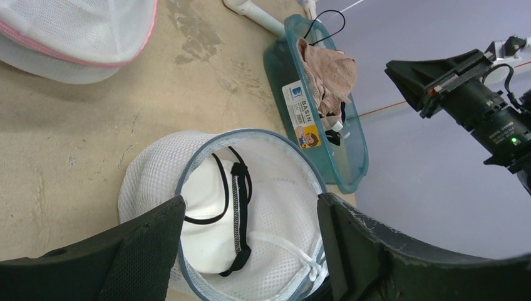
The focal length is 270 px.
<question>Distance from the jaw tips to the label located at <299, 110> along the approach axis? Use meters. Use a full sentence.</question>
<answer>In the pointing direction, the distance still to close between the jaws and the label located at <299, 110> is 0.314 meters.</answer>
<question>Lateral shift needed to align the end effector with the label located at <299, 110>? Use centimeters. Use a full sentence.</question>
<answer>Taken left-right from the claw, the label located at <299, 110> is located 6.4 centimeters right.</answer>
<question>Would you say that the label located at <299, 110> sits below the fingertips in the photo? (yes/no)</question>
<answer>No.</answer>
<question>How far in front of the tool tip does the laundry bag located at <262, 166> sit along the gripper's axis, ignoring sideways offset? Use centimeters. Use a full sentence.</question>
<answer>The axial distance from the jaws to the laundry bag located at <262, 166> is 11.3 centimeters.</answer>
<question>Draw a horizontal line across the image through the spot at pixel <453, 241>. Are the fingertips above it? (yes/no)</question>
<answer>Yes.</answer>
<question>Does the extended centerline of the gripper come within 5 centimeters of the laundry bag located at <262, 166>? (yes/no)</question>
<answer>No.</answer>
